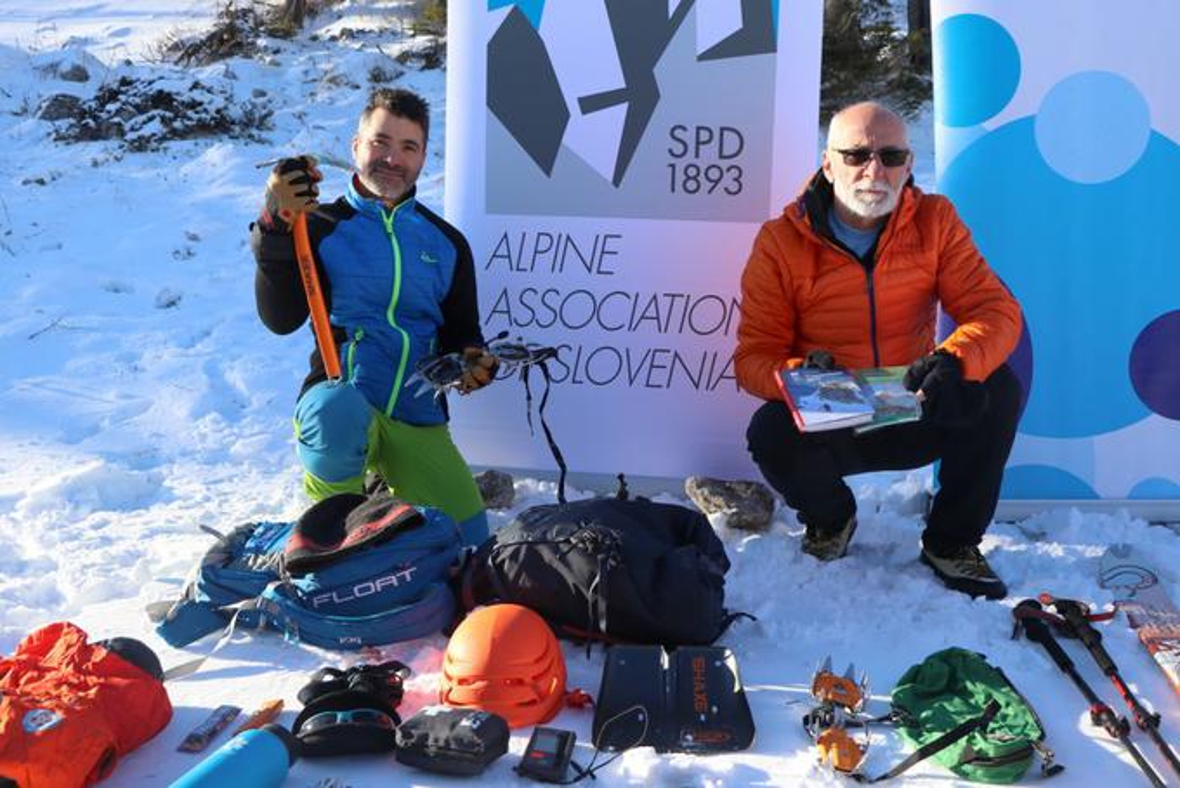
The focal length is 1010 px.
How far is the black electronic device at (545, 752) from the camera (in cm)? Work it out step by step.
Edges: (551, 727), (541, 782)
Real size ~ 11.2 cm
Size in the image = sqrt((551 - 541)**2 + (782 - 727)**2) = 56 px
Distance = focal length * real size / size in the image = 1010 * 11.2 / 56 = 202.0 cm
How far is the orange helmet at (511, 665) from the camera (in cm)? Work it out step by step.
Edges: (440, 669), (567, 669)
Real size ~ 27.6 cm
Size in the image = 567 - 440 = 127 px
Distance = focal length * real size / size in the image = 1010 * 27.6 / 127 = 219.5 cm
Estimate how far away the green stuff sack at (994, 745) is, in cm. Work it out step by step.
Edges: (921, 660), (1019, 781)
Real size ~ 32.5 cm
Size in the image = sqrt((1019 - 921)**2 + (781 - 660)**2) = 156 px
Distance = focal length * real size / size in the image = 1010 * 32.5 / 156 = 210.4 cm
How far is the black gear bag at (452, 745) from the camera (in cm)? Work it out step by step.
Edges: (395, 736), (508, 746)
Real size ~ 22.5 cm
Size in the image = sqrt((508 - 395)**2 + (746 - 736)**2) = 113 px
Distance = focal length * real size / size in the image = 1010 * 22.5 / 113 = 201.1 cm
